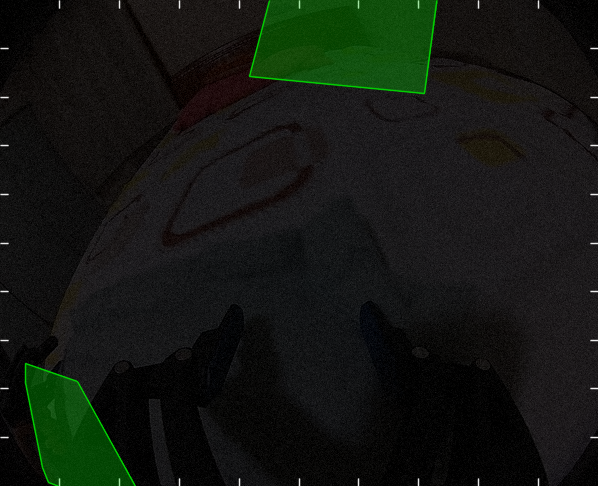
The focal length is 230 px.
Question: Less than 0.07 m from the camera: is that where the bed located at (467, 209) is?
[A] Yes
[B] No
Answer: [B] No

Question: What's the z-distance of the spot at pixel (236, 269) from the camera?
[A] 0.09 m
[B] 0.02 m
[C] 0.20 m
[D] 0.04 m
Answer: [C] 0.20 m

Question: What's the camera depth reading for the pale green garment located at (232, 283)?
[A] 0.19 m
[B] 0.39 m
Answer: [A] 0.19 m

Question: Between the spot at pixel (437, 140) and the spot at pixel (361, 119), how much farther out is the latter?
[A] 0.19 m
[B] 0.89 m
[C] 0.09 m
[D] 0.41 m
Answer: [C] 0.09 m

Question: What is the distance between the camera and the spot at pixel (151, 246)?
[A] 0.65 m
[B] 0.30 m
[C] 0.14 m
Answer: [B] 0.30 m

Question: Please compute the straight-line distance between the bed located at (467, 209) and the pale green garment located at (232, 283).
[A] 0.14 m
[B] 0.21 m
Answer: [B] 0.21 m

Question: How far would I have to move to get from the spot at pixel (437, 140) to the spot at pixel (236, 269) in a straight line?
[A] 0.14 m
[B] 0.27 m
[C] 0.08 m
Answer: [B] 0.27 m

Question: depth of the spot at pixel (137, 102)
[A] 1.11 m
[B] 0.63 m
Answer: [A] 1.11 m

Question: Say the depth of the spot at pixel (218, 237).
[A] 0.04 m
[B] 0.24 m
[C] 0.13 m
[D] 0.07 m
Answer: [B] 0.24 m

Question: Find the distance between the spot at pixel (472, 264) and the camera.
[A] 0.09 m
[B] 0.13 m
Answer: [B] 0.13 m

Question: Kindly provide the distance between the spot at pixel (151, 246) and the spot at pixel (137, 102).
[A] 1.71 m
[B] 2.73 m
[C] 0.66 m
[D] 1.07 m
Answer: [A] 1.71 m

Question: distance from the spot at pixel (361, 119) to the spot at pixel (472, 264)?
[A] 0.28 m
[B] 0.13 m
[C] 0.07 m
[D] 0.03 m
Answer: [A] 0.28 m

